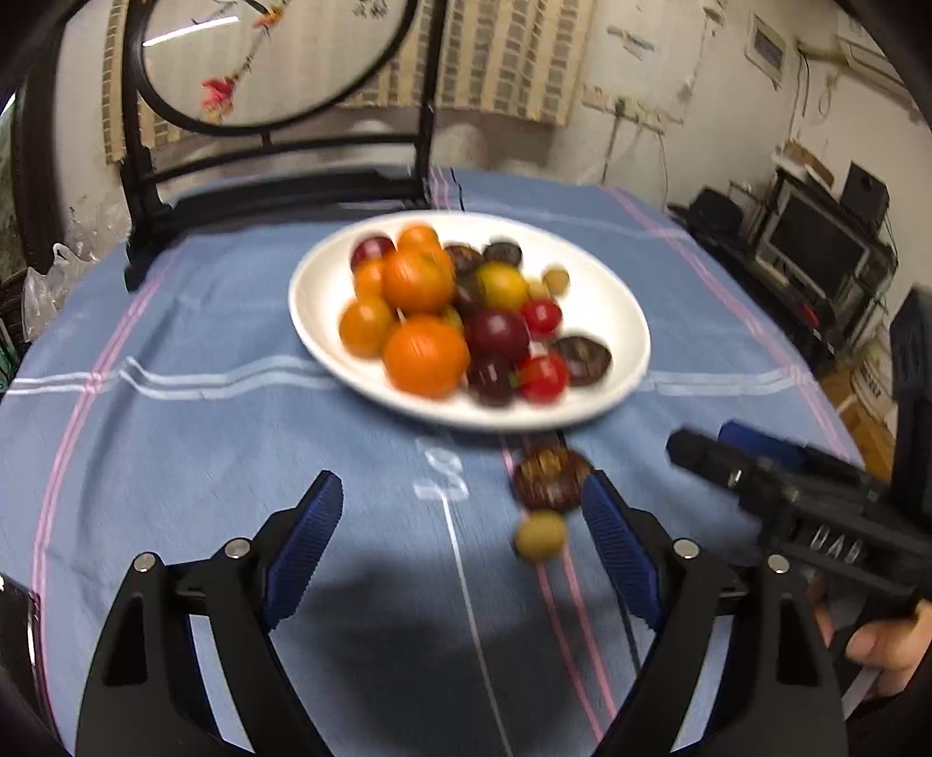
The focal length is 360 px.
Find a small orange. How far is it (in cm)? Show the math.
Position in the image: (425, 356)
Opposite edges: (387, 341), (463, 372)
Apparent size = √((463 - 387)² + (372 - 341)²) = 82 px
Actual size ≈ 4.1 cm
Distance = focal length × actual size / apparent size = 360 × 4.1 / 82 = 18.0 cm
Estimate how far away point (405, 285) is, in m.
0.182
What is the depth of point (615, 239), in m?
0.425
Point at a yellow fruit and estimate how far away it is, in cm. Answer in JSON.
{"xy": [542, 534], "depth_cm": 14.2}
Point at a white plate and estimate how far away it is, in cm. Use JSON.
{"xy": [600, 306], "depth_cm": 27.5}
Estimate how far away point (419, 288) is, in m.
0.183
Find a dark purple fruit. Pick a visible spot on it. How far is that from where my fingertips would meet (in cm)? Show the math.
Where the fingertips would meet: at (460, 476), depth ≈ 13.1 cm
Dark purple fruit: at (490, 387), depth ≈ 17.9 cm
Forward = object depth - fingertip depth = 17.9 - 13.1 = 4.8 cm
Right of the fingertips ≈ 1.5 cm
Down from the fingertips ≈ -3.3 cm
Total distance = √(forward² + right² + down²) = √(4.8² + 1.5² + (-3.3)²) = 6.0 cm
